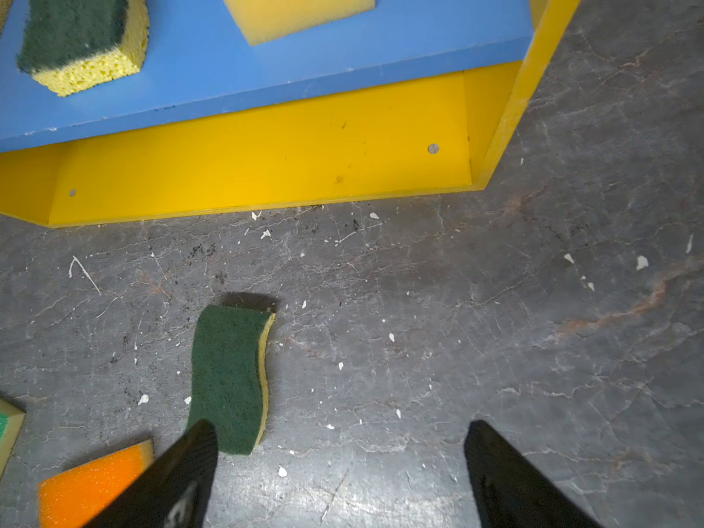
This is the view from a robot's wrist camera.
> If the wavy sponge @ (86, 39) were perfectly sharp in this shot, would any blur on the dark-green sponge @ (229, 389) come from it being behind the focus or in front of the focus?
behind the focus
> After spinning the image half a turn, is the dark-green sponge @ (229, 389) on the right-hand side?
yes
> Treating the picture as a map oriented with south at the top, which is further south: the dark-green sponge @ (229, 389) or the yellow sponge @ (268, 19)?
the yellow sponge
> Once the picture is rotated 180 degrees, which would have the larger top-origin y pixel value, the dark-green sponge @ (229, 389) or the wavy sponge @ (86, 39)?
the wavy sponge
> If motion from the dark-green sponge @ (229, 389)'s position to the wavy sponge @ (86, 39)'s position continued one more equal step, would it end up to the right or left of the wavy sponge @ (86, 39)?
left
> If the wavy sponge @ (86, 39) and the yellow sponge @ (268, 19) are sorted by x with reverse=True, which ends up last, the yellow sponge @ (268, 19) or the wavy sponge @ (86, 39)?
the wavy sponge
